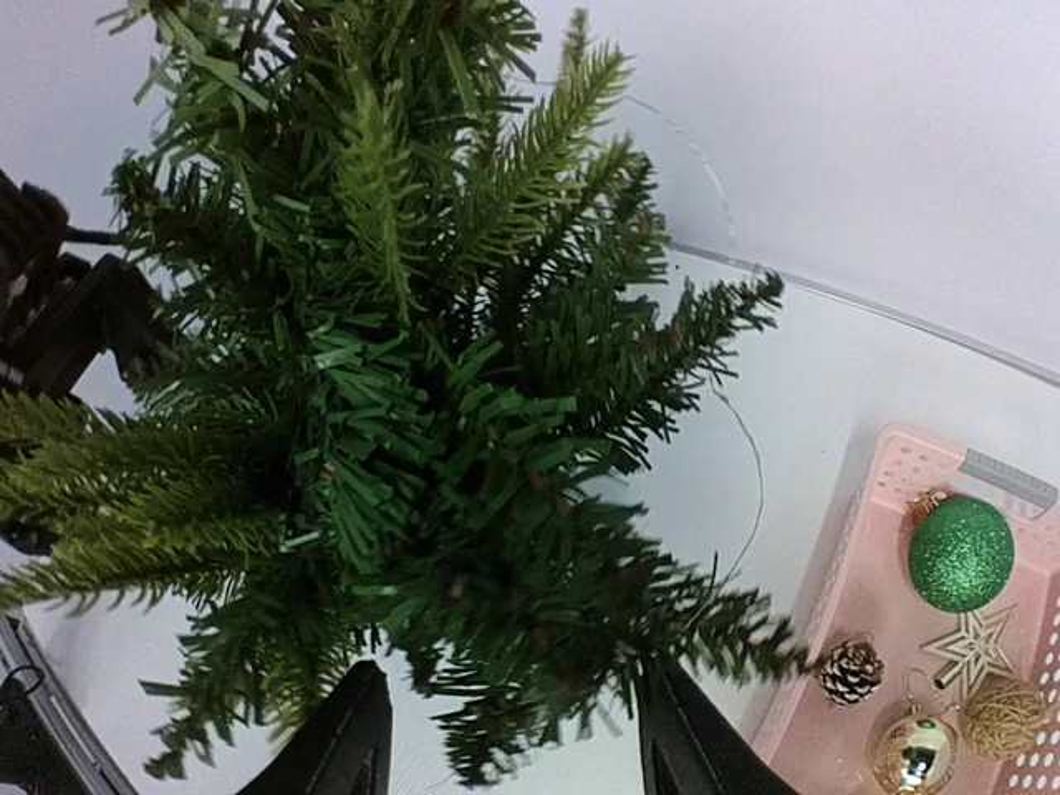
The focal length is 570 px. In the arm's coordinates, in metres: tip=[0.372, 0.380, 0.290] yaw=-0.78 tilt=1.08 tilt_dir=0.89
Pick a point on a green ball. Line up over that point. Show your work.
Green ball: pixel (961, 555)
Where the gripper would land: (602, 729)
Offset right in the picture ~ 0.239 m
Offset up in the picture ~ 0.060 m
Picture right, in the arm's axes = (cos(yaw), sin(yaw)) = (cos(-0.78), sin(-0.78)) = (0.711, -0.703)
Picture up, in the arm's axes = (-sin(yaw), cos(yaw)) = (0.703, 0.711)
Move = offset right * picture right + offset up * picture up = 0.239 * (0.711, -0.703) + 0.060 * (0.703, 0.711) = (0.212, -0.125) m
Target = tip + move = (0.372, 0.380) + (0.212, -0.125) = (0.584, 0.255) m
Length of the move = sqrt(0.212**2 + (-0.125)**2) = 0.246 m
Already lined up (within 0.02 m)? 0.246 >= 0.02, so no
